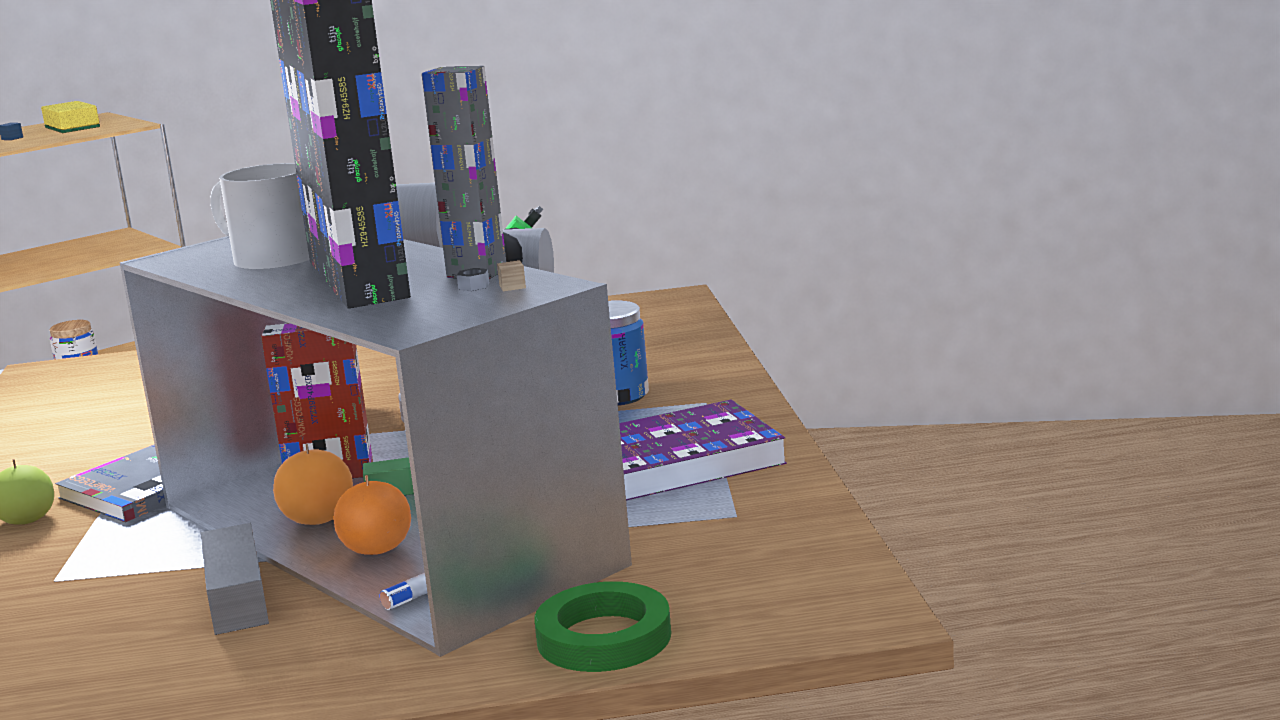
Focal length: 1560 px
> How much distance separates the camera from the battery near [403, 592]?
About 1.39 m.
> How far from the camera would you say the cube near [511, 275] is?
Depth: 1.37 m.
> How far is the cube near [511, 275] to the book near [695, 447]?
About 0.36 m.
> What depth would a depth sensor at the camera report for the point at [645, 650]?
Looks like 1.28 m.
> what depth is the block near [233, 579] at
1.39 m or so.
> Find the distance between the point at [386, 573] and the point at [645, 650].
I get 0.31 m.
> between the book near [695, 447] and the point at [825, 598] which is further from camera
Farther: the book near [695, 447]
